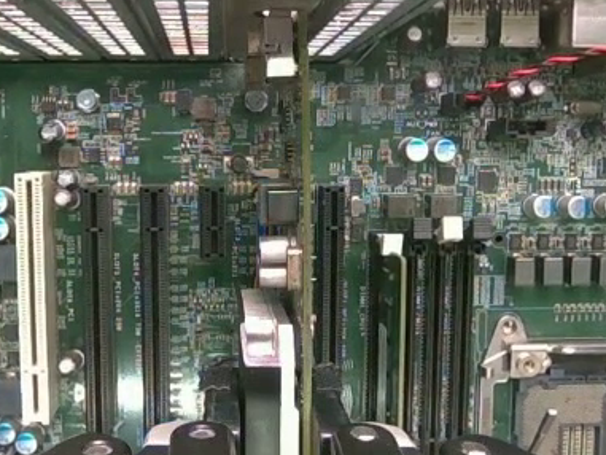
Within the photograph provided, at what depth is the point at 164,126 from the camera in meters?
0.214

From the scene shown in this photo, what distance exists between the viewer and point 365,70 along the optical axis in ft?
0.727

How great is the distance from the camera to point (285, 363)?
5.41 inches

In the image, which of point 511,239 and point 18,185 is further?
point 511,239

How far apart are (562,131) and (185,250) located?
142 millimetres

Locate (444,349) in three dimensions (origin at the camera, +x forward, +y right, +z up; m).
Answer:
(0.237, 0.051, -0.044)

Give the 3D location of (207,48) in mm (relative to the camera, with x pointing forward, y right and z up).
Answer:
(187, -29, 55)

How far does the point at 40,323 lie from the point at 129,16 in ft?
0.381

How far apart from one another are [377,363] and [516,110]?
10.3 cm

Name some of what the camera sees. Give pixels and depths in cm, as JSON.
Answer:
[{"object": "gpu", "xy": [269, 357], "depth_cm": 13.9}]

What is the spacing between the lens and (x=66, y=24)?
0.479ft

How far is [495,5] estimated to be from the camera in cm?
21.3

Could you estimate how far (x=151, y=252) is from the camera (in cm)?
21.7

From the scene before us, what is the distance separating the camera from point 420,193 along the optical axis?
0.230 meters

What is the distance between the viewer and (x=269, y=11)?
13.1cm

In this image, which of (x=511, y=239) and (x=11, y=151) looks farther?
(x=511, y=239)

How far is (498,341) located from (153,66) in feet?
0.522
